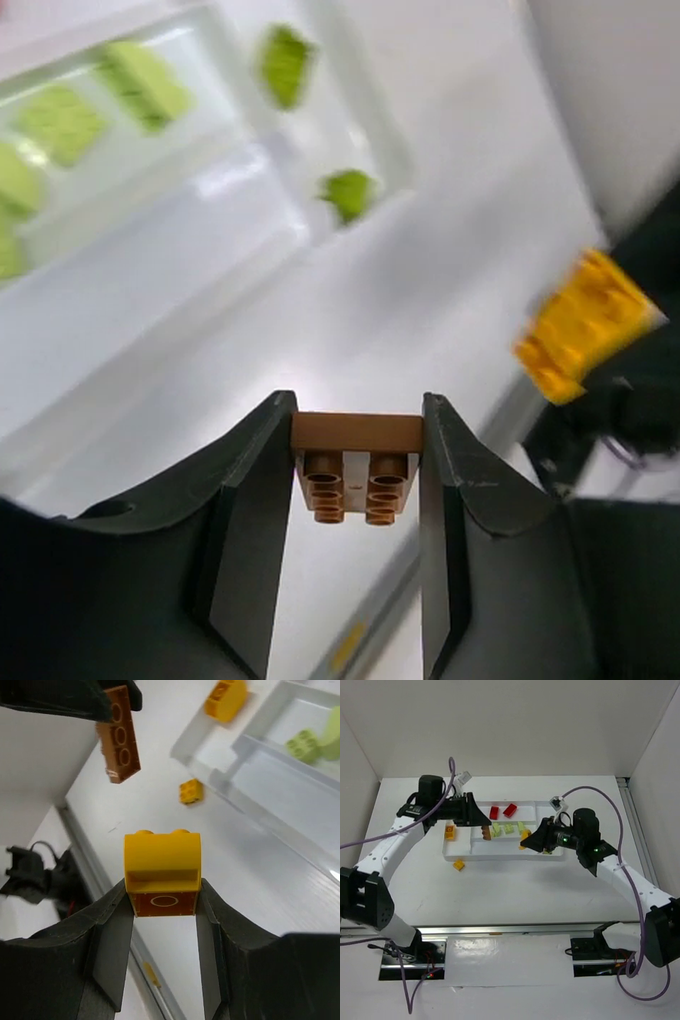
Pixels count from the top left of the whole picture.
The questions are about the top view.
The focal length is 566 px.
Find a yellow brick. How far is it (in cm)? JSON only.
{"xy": [583, 325], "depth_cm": 23.2}
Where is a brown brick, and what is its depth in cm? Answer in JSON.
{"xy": [356, 455], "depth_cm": 13.7}
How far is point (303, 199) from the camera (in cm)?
41.1
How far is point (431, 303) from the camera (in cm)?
50.4
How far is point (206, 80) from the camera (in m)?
0.365
